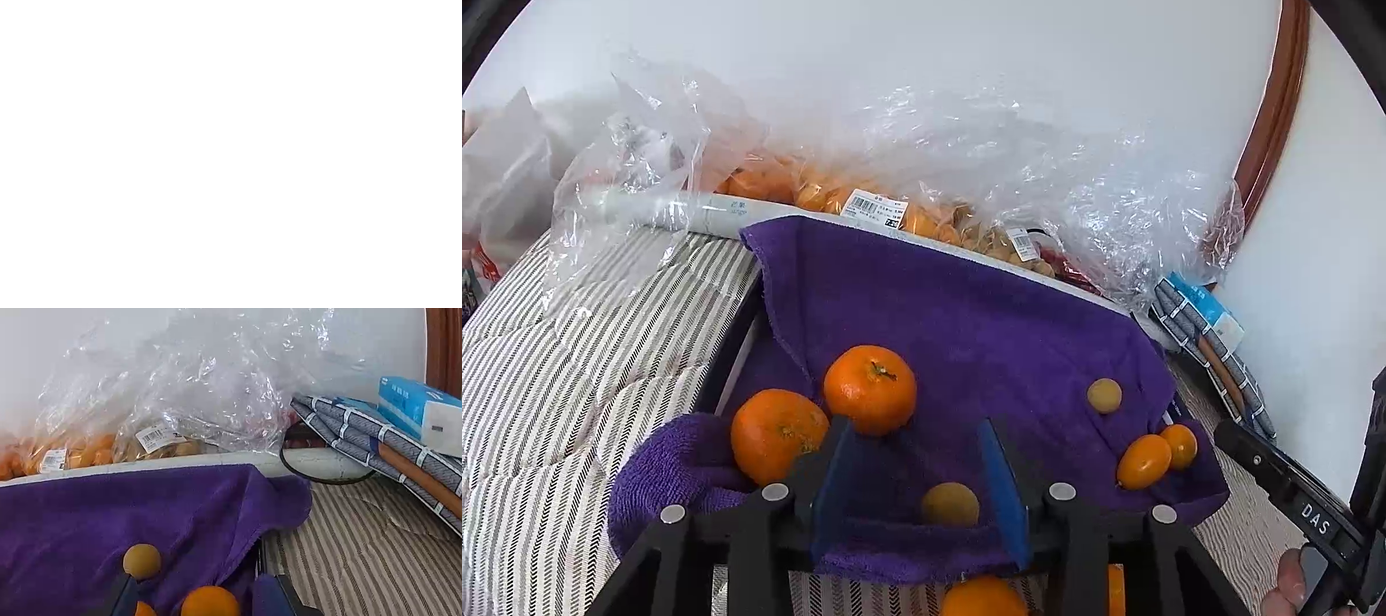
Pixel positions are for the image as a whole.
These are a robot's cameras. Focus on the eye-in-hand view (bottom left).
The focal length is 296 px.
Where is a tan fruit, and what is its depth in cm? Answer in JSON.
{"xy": [142, 561], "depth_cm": 20.4}
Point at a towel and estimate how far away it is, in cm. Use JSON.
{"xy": [82, 524], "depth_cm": 27.5}
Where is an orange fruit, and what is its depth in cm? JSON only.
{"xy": [210, 615], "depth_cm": 14.8}
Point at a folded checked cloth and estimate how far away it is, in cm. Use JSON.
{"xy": [437, 471], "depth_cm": 18.0}
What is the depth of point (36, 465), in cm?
39.1
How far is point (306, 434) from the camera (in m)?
0.32
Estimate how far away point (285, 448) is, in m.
0.30
